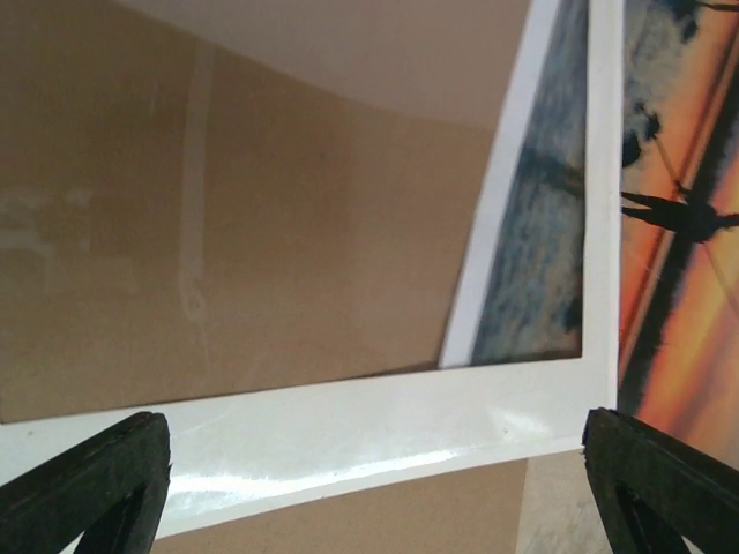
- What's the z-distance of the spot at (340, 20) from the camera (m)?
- Approx. 0.183 m
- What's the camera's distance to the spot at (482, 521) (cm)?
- Approx. 24.2 cm
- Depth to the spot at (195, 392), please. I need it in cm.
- Approx. 16.2 cm
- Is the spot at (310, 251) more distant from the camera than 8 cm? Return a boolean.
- True
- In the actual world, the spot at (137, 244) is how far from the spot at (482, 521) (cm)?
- Approx. 21.9 cm
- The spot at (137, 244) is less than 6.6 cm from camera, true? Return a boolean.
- False
